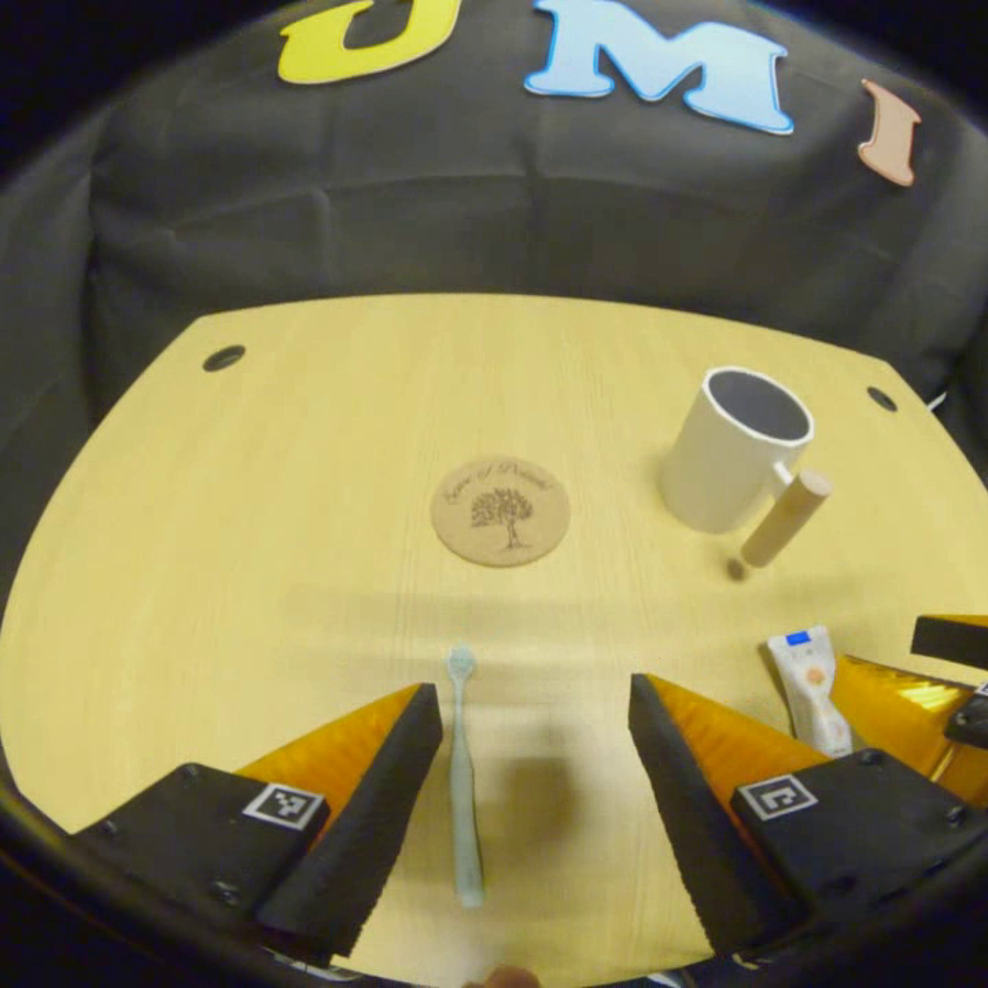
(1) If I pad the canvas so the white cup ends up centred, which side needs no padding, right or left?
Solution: left
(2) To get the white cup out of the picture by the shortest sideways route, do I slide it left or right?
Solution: right
